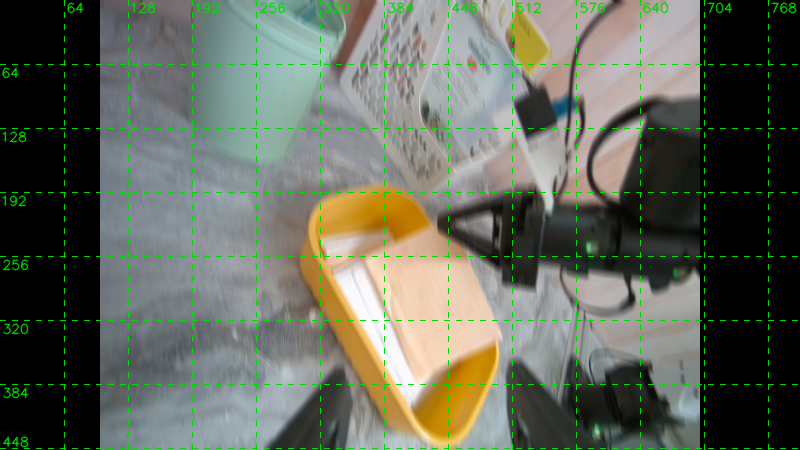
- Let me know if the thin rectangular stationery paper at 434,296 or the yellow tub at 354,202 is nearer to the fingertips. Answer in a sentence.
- Go with the thin rectangular stationery paper.
